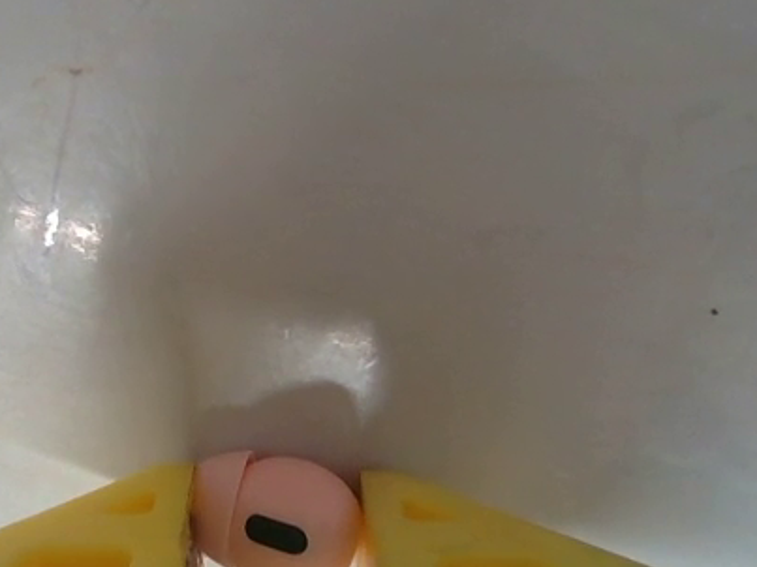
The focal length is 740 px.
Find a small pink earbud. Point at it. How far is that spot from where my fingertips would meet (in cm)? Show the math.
Where the fingertips would meet: pixel (282, 504), depth ~ 9.4 cm
Small pink earbud: pixel (278, 521), depth ~ 8.2 cm
Forward = object depth - fingertip depth = 8.2 - 9.4 = -1.2 cm
Right of the fingertips ~ -0.1 cm
Down from the fingertips ~ -0.3 cm
Total distance = sqrt(forward**2 + right**2 + down**2) = sqrt((-1.2)**2 + (-0.1)**2 + (-0.3)**2) = 1.2 cm
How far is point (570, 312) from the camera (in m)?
0.076
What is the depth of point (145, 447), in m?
0.092
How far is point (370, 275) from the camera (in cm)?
7.7
